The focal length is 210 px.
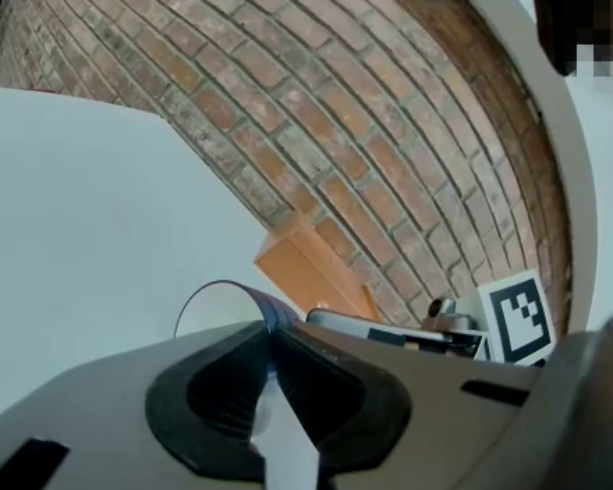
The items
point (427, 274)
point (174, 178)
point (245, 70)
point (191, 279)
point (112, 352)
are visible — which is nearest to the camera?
point (112, 352)

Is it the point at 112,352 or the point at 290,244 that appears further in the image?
the point at 290,244

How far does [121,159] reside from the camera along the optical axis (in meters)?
0.17

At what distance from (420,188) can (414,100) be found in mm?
171

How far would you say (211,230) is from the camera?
0.840ft

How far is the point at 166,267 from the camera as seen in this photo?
16.2cm

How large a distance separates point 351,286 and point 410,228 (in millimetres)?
172

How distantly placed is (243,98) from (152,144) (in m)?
0.19

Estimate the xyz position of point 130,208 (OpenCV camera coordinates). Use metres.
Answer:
(-0.168, -0.033, 0.157)

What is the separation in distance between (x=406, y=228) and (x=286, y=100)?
1.135 ft

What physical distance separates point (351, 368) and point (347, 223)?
371mm

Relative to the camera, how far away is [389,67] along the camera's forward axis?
12.29 inches

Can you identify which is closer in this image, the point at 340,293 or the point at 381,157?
the point at 340,293

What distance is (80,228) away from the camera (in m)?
0.10

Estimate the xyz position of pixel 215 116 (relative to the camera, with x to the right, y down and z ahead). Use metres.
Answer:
(-0.169, -0.249, 0.333)

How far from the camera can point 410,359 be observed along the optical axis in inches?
2.74

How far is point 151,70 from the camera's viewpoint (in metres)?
0.28

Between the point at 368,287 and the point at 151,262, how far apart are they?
1.423ft

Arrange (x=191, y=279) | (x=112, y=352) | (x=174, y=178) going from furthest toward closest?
(x=174, y=178) > (x=191, y=279) > (x=112, y=352)

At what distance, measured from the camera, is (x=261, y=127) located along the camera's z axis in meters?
0.35

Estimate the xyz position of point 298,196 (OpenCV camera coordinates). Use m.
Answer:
(-0.013, -0.093, 0.399)

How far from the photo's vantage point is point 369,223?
1.388ft
